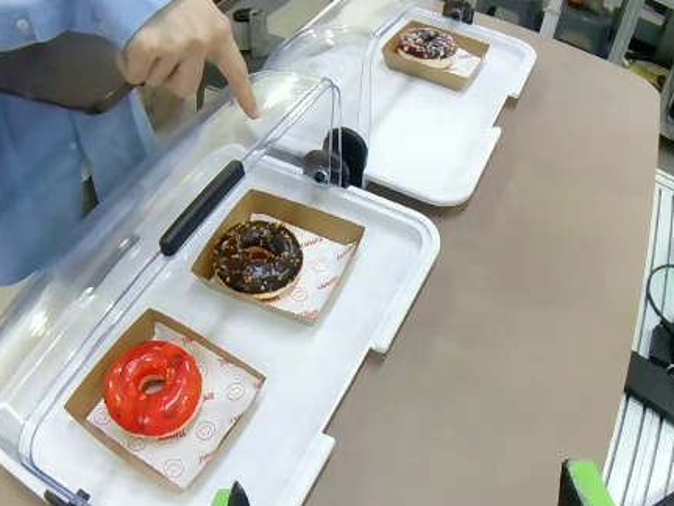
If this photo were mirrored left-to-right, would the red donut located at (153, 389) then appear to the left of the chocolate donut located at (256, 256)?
no
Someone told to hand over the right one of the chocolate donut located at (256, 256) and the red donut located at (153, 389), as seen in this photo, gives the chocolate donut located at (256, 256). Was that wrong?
no
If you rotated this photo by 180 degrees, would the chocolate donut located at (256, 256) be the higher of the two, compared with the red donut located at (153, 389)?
no
